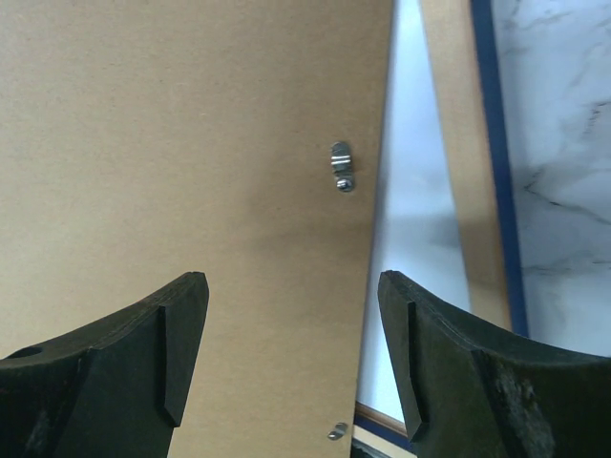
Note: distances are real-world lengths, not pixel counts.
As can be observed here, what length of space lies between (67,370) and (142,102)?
0.394 feet

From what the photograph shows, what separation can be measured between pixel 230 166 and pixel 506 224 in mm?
115

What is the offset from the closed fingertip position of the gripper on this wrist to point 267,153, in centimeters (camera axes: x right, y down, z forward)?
(-1.2, -5.4, 1.7)

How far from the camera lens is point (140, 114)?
0.505ft

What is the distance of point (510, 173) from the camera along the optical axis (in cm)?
13.6

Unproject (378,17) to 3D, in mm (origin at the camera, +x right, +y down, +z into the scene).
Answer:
(27, -82, 142)

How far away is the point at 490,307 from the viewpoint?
0.483 feet

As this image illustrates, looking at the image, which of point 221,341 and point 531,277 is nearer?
point 531,277

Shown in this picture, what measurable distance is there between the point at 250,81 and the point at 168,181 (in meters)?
0.06

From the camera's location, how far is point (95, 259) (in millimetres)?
174

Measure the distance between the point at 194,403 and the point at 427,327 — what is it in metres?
0.18

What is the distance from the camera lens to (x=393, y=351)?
0.13 m

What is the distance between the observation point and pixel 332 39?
5.77 inches

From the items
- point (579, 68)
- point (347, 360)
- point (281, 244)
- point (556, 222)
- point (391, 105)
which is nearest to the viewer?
point (579, 68)

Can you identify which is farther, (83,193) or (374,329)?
(374,329)

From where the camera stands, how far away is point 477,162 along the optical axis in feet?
0.42

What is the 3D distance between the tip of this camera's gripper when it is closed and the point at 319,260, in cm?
4.5

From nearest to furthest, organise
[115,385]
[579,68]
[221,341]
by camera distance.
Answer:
[115,385], [579,68], [221,341]

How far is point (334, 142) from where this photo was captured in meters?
0.16

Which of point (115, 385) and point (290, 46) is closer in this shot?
point (115, 385)

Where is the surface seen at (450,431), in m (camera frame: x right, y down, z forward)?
(0.030, 0.043, 0.079)

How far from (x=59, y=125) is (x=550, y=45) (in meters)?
0.18

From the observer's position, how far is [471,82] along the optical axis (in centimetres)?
12.1

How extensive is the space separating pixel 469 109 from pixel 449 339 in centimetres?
8.1

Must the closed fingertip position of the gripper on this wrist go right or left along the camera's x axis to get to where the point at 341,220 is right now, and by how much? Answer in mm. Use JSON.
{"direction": "right", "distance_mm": 22}

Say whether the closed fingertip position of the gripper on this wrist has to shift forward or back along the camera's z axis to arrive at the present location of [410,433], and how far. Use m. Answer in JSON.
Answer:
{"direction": "back", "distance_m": 0.039}

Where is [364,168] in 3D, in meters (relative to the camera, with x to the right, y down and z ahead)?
(0.025, -0.028, 0.170)
